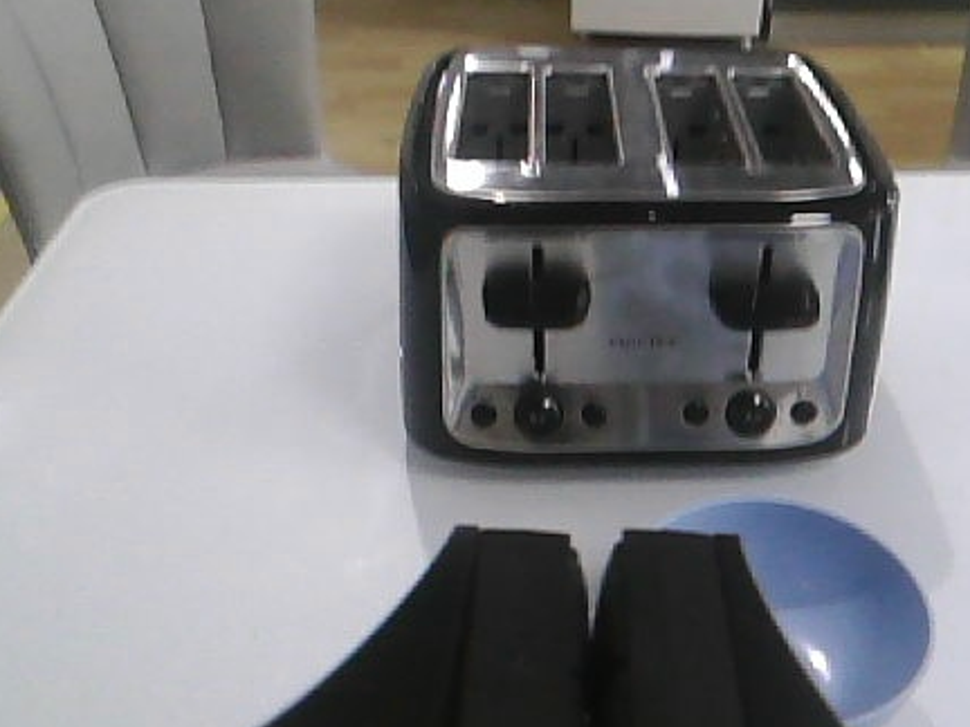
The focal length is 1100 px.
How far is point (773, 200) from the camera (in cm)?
53.1
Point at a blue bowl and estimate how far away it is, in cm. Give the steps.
Position in the image: (852, 613)
Edge pixels: (745, 501), (910, 685)
Size in pixels = sqrt((910 - 745)^2 + (685 - 501)^2) = 247 px
Physical size ≈ 11.4 cm
Depth = focal length * physical size / size in pixels = 1100 * 11.4 / 247 = 50.8 cm
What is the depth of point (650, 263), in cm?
54.3
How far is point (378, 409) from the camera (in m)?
0.67
